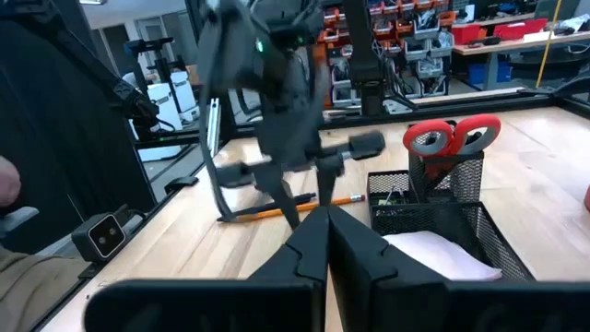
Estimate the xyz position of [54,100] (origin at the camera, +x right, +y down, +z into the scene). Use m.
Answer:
(-1.347, -0.380, 1.659)

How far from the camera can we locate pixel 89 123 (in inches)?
68.01

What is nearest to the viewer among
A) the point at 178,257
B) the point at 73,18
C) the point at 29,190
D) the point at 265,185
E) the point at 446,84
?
the point at 265,185

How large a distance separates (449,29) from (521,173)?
1.87m

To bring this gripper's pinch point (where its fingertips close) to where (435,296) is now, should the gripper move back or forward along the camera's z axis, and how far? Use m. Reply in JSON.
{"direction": "back", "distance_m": 0.073}

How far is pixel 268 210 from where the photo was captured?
0.42 m

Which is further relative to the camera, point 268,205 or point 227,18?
point 268,205

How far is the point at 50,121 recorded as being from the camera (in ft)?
5.54

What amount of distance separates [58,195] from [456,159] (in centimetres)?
221.1

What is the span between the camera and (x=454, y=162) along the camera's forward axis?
28.1cm

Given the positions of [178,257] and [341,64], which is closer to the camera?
[178,257]

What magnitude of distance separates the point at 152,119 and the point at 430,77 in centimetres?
186.1

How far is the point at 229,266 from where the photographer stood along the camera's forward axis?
32.7 cm

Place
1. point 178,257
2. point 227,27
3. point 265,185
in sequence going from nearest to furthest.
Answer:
point 227,27 → point 265,185 → point 178,257

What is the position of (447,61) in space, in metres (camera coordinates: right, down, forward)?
(1.007, -0.706, 1.969)

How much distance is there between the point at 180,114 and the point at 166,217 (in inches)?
136.45

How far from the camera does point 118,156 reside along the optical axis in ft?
5.97

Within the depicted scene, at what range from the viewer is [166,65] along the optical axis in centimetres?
339.5

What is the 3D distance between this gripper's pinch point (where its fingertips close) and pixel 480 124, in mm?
206

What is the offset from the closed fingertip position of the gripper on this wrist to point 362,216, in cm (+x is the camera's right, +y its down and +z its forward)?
(7.3, 4.2, 26.4)

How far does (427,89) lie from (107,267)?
7.159 feet

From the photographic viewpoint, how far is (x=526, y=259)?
27.3 centimetres

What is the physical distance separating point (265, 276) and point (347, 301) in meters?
0.03

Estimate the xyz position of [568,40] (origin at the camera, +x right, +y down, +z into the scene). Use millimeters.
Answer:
(1567, -734, 1707)

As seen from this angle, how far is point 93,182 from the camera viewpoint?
1.84 metres

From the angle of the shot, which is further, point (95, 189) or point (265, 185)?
point (95, 189)

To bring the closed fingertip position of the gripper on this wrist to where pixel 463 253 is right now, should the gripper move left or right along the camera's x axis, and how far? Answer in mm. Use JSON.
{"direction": "right", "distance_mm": 133}
